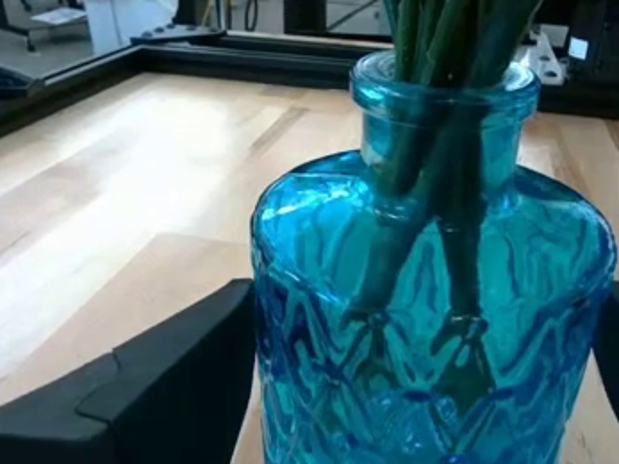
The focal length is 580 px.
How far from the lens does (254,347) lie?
10.5 centimetres

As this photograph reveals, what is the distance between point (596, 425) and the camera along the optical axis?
0.521 ft

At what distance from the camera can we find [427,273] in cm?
8.6

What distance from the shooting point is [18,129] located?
0.360 meters

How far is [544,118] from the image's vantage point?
0.385m

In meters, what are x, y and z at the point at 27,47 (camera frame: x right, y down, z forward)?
(-1.696, -1.125, 3.643)

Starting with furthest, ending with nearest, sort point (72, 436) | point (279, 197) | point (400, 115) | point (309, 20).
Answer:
point (309, 20) > point (279, 197) > point (400, 115) > point (72, 436)

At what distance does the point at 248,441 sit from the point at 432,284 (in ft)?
0.307

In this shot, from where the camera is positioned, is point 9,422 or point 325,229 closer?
point 9,422

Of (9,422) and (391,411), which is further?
(391,411)

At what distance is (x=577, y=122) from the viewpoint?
0.382 m

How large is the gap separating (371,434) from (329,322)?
22mm

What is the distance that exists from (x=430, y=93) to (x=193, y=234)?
187mm

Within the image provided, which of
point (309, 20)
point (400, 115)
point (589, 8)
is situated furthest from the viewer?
point (309, 20)

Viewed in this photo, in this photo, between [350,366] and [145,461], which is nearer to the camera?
[145,461]

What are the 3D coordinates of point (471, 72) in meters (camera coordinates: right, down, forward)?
(0.023, -0.023, 0.078)

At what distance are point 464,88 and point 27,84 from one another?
351mm

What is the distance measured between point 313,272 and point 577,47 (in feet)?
1.286

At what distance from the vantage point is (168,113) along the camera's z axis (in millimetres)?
390

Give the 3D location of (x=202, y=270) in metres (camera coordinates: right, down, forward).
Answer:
(-0.040, 0.015, 0.230)

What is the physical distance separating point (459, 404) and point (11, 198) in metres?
0.255

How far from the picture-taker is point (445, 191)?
0.286ft

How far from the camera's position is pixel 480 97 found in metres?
0.079
